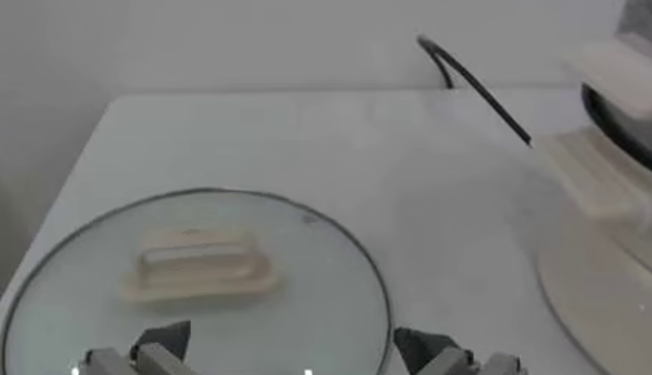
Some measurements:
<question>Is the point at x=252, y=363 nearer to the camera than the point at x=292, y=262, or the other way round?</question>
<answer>point at x=252, y=363</answer>
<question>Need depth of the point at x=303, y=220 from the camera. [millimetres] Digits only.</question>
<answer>446</answer>
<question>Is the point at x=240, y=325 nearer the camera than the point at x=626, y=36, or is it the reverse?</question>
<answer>point at x=626, y=36</answer>
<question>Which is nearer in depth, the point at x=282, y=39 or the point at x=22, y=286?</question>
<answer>point at x=22, y=286</answer>
